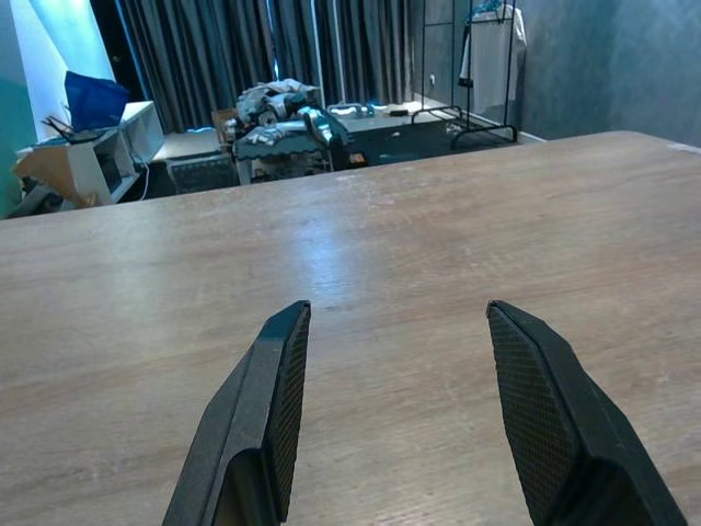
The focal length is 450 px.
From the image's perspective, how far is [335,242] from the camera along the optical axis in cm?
43.9

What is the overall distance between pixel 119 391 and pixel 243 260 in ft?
0.576

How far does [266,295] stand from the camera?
36.2cm

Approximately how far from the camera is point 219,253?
44.2cm

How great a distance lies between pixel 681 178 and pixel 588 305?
0.330 m

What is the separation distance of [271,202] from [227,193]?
0.281ft

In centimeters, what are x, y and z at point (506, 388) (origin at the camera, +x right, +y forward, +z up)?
(3.5, 9.8, -2.9)

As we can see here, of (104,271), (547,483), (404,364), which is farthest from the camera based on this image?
(104,271)

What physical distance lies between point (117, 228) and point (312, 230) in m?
0.248

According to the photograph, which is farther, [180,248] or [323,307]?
[180,248]

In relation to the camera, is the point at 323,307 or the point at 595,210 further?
the point at 595,210

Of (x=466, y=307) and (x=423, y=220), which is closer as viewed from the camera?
(x=466, y=307)

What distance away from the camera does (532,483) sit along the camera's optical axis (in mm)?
82

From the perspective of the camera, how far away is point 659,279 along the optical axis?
0.332 meters

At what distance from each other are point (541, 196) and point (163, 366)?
0.425 meters

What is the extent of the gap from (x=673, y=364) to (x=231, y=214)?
17.74 inches

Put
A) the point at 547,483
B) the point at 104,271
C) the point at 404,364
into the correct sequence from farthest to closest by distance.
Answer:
the point at 104,271
the point at 404,364
the point at 547,483

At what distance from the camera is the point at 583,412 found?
2.81 inches

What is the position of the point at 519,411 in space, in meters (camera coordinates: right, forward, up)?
(0.034, 0.090, -0.031)

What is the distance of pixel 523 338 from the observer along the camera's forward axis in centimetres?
8.9

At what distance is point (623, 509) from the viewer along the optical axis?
0.063 metres

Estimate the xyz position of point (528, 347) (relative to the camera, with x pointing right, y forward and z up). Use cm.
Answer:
(3.5, 8.6, -1.8)

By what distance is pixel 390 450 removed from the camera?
21.9cm
